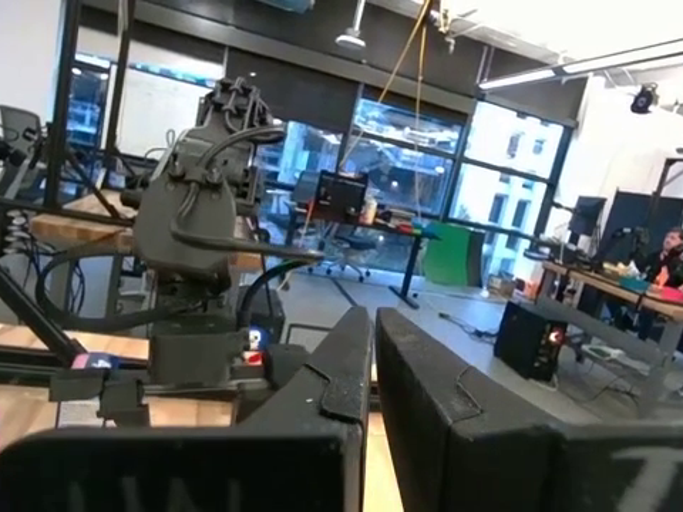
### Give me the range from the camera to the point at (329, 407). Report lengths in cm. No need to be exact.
6 cm.

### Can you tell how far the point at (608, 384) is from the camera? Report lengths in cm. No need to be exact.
338 cm.

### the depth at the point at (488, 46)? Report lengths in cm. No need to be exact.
447 cm.

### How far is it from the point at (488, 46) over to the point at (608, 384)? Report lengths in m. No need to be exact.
3.21 m.

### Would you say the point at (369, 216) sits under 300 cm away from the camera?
No.

